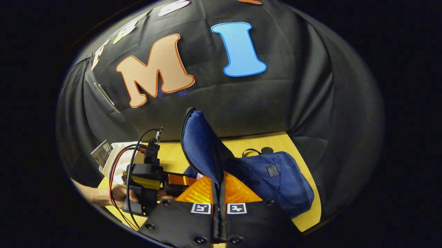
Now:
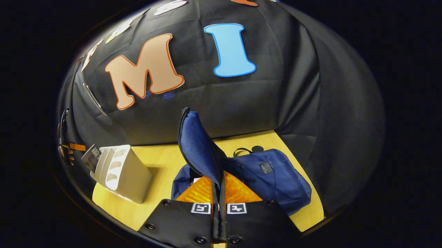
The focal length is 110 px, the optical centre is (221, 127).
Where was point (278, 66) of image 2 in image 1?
[289, 66]
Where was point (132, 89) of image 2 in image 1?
[144, 88]
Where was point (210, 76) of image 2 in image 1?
[220, 76]
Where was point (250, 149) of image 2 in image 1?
[259, 150]
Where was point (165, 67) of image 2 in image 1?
[175, 67]
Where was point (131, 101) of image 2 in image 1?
[143, 99]
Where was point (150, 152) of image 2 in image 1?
[161, 149]
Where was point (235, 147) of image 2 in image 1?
[244, 148]
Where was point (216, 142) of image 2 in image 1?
[225, 141]
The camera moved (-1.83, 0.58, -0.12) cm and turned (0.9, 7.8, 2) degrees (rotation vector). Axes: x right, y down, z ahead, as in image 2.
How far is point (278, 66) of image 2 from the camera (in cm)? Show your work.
Same point in image 1: (289, 66)
Lens distortion: too large to triangulate
Depth ≈ 31.8 cm
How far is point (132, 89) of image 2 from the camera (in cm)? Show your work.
Same point in image 1: (144, 88)
Lens distortion: too large to triangulate
Depth ≈ 31.9 cm
